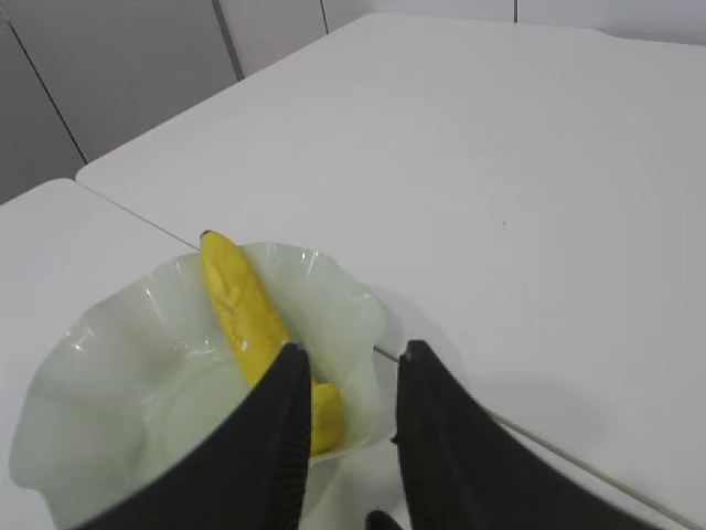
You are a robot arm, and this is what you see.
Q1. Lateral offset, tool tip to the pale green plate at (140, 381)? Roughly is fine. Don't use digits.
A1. Left: fourteen centimetres

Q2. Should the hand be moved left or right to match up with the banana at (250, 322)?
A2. Left

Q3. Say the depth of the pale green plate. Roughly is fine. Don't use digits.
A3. Thirty-eight centimetres

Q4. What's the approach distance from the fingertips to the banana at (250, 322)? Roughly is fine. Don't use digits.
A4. Twenty-one centimetres

